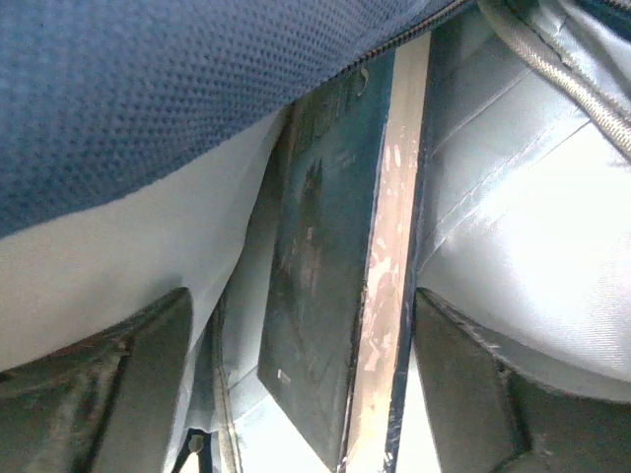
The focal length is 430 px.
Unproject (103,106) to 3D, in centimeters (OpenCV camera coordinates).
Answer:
(-3.2, -1.9, 6.3)

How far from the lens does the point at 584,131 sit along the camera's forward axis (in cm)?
11.9

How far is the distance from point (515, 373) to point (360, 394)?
0.05m

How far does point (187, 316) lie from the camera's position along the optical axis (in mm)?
138

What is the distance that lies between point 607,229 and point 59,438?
0.435 feet

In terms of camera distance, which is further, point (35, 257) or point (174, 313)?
point (174, 313)

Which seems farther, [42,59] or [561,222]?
[561,222]

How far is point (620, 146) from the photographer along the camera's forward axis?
110 mm

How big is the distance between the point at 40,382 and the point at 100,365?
0.043 feet

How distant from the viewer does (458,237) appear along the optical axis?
0.490 ft

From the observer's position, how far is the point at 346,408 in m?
0.12

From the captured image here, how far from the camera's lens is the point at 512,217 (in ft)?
0.44

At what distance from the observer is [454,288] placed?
14.9 centimetres

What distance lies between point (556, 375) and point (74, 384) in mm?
85

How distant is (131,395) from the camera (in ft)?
0.31

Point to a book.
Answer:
(329, 227)

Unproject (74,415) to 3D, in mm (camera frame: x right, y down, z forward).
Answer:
(-41, 30, 72)

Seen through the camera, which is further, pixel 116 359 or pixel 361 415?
pixel 361 415
